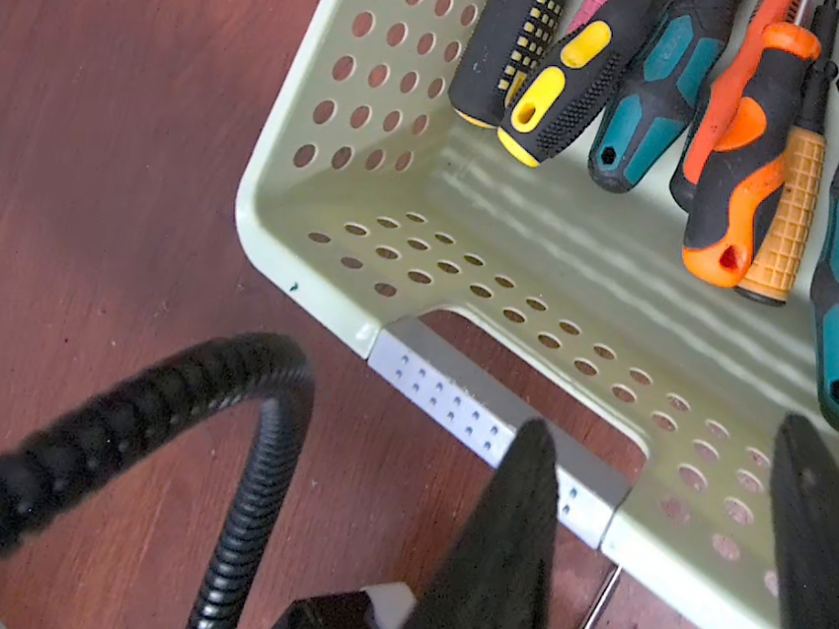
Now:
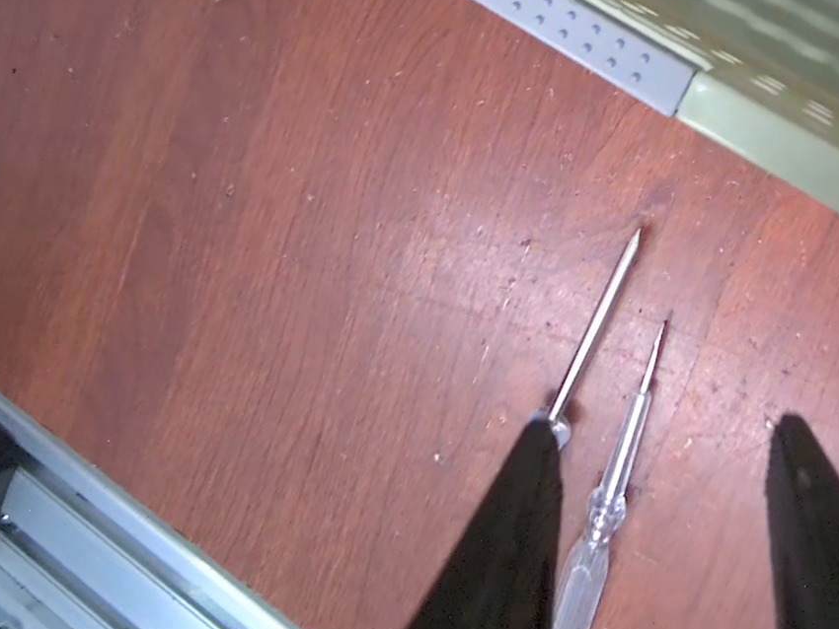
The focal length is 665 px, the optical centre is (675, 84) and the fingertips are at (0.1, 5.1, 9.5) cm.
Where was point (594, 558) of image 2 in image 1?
out of view
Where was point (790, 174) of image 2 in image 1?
[695, 616]
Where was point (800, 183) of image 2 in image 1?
[704, 625]
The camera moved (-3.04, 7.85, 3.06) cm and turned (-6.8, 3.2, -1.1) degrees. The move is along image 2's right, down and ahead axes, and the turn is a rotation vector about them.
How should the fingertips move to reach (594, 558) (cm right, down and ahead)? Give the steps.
Match in image 1: out of view, so can't triangulate
Depth by eye: about 22.6 cm
Right of the camera: about -2.7 cm
Down from the camera: about 15.1 cm
From the fingertips = (right, down, depth) - fingertips = (-2.7, 15.1, 22.6) - (0.1, 5.1, 9.5) = (-2.8, 10.0, 13.1) cm
Would closing now pinch that exact spot? no
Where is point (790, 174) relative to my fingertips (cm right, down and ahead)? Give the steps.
Match in image 1: (695, 616)
Lens distortion: small, but non-square pixels can throw off triangulation
Depth by eye: about 13.3 cm
Right of the camera = (x - centre x) * depth / focal length = (790 - 675) * 13.3 / 665 = 2.3 cm
Down from the camera = (y - centre y) * depth / focal length = (174 - 84) * 13.3 / 665 = 1.8 cm
From the fingertips = (right, down, depth) - fingertips = (2.3, 1.8, 13.3) - (0.1, 5.1, 9.5) = (2.2, -3.3, 3.8) cm
Would closing now pinch that exact spot? no
